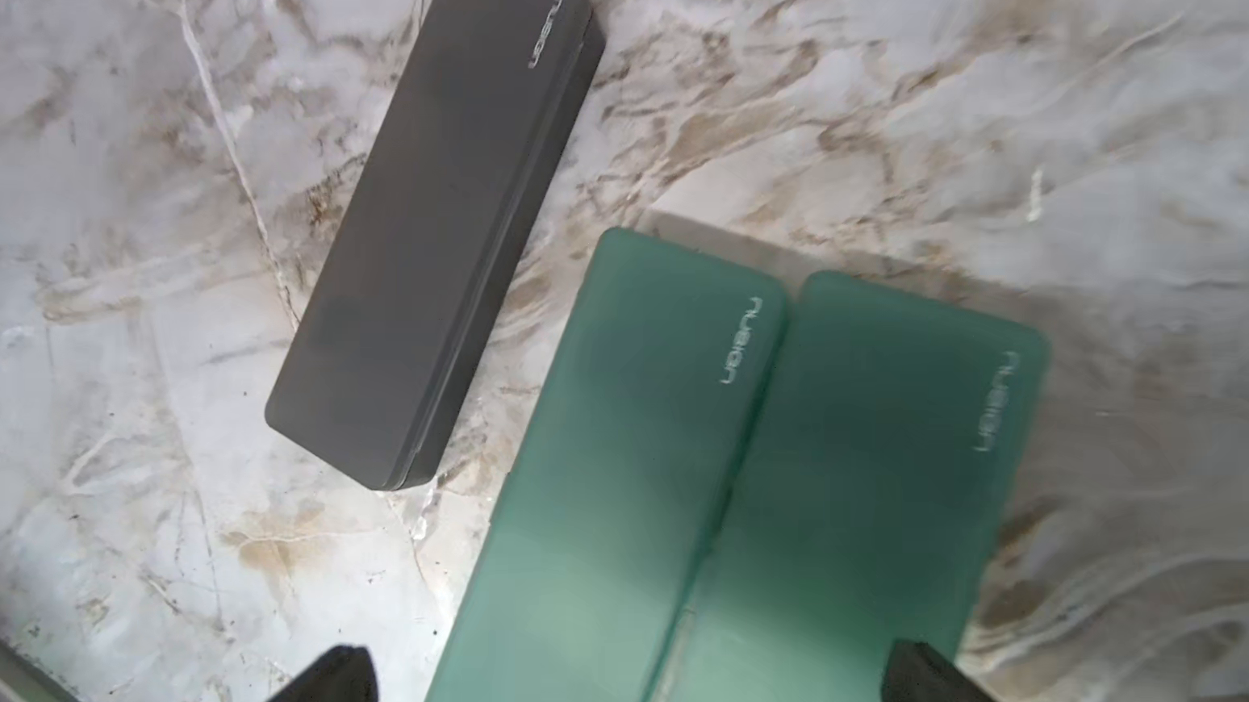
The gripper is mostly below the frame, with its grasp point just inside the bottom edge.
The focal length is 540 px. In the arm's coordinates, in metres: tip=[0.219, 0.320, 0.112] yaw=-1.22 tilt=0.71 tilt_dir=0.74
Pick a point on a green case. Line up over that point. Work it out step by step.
Green case: pixel (608, 511)
Where the gripper would land: (710, 589)
Offset right in the image ≈ -0.032 m
Offset up in the image ≈ 0.020 m
Image right, in the arm's axes = (cos(yaw), sin(yaw)) = (cos(-1.22), sin(-1.22)) = (0.344, -0.939)
Image up, in the arm's axes = (-sin(yaw), cos(yaw)) = (0.939, 0.344)
Move = offset right × image right + offset up × image up = -0.032 × (0.344, -0.939) + 0.020 × (0.939, 0.344) = (0.008, 0.037) m
Target = tip + move = (0.219, 0.320) + (0.008, 0.037) = (0.227, 0.357) m
Distance to move = √(0.008² + 0.037²) = 0.038 m
Lined up before the move (within 0.02 m)? 0.038 ≥ 0.02, so no
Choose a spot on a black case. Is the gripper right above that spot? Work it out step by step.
Black case: pixel (378, 370)
Where the gripper would land: (710, 589)
Offset right in the image ≈ -0.126 m
Offset up in the image ≈ 0.068 m
Image right, in the arm's axes = (cos(yaw), sin(yaw)) = (cos(-1.22), sin(-1.22)) = (0.344, -0.939)
Image up, in the arm's axes = (-sin(yaw), cos(yaw)) = (0.939, 0.344)
Move = offset right × image right + offset up × image up = -0.126 × (0.344, -0.939) + 0.068 × (0.939, 0.344) = (0.021, 0.142) m
Target = tip + move = (0.219, 0.320) + (0.021, 0.142) = (0.240, 0.462) m
Distance to move = √(0.021² + 0.142²) = 0.144 m
Lined up (within 0.02 m)? 0.144 ≥ 0.02, so no
